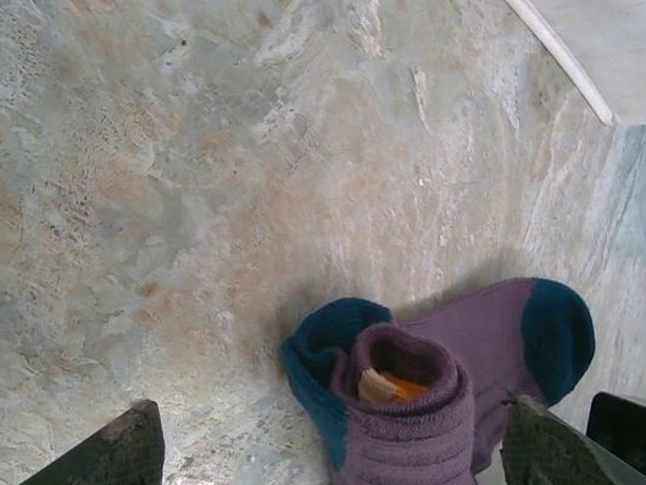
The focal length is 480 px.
Q1. In terms of depth, which comes first from the camera: the roll @ (408, 435) or point (633, 70)?
A1. The roll @ (408, 435)

Q2. Okay, point (277, 107) versus point (424, 269): which one's closer to the camera?
A2. Point (277, 107)

Q3. In the actual world, point (368, 167) is how far from the roll @ (408, 435)?
A3. 100mm

Q4. Tell me the distance between the camera and point (368, 167).
A4. 189mm

Q5. What distance is point (572, 247) from the camera at?
A5. 307mm

Q6. Is the gap between the camera and point (394, 42) smaller than 500mm?
A6. Yes

Q7. Looking at this photo, what's the depth of point (27, 278)?
A7. 116mm

Q8. what's the real distance point (424, 269) to point (277, 107)
A8. 97mm

